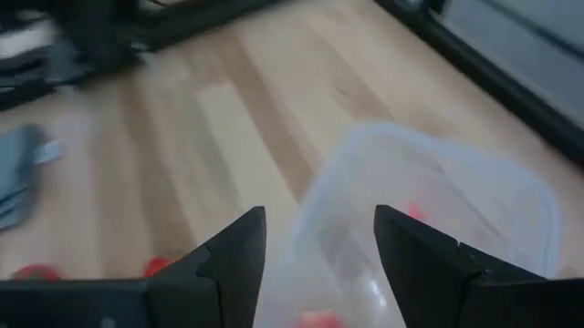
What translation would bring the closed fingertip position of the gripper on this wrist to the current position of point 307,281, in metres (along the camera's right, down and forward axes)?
(0.000, 0.073, 0.123)

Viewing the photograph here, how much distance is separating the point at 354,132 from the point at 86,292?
283mm

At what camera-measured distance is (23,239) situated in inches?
10.90

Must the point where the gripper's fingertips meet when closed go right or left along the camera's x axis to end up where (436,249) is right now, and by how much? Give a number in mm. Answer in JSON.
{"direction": "right", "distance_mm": 23}

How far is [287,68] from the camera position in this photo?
0.360 meters

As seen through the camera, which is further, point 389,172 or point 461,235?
point 389,172

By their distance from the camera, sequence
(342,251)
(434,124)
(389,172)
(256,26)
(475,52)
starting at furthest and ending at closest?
(256,26) > (475,52) > (434,124) > (389,172) > (342,251)

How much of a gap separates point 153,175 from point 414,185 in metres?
0.252

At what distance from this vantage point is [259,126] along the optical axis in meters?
0.317

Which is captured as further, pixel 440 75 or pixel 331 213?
pixel 440 75

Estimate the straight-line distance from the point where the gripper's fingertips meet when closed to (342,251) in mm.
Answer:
144

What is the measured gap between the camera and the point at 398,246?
0.085 m

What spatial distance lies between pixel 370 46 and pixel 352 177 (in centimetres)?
18.8

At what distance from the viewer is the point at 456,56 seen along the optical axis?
0.327 m

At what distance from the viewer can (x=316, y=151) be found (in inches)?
11.54

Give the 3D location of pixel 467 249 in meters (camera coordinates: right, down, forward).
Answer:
(0.041, 0.020, 0.070)

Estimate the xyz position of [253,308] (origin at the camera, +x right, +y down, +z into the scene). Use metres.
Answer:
(-0.011, 0.041, 0.084)

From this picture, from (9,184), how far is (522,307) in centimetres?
39.3

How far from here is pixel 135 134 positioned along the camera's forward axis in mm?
331

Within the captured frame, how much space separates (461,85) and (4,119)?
0.544m

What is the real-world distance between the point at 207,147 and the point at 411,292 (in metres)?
0.267

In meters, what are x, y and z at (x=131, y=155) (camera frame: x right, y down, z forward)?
(-0.173, -0.011, 0.316)

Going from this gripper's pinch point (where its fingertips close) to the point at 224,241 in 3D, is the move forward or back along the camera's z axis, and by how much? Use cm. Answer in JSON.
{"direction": "back", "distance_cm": 3.4}

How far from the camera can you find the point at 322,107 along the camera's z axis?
322 millimetres

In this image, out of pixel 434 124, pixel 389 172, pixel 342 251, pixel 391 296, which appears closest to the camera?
pixel 391 296

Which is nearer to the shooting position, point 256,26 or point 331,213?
point 331,213

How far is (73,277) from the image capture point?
0.252m
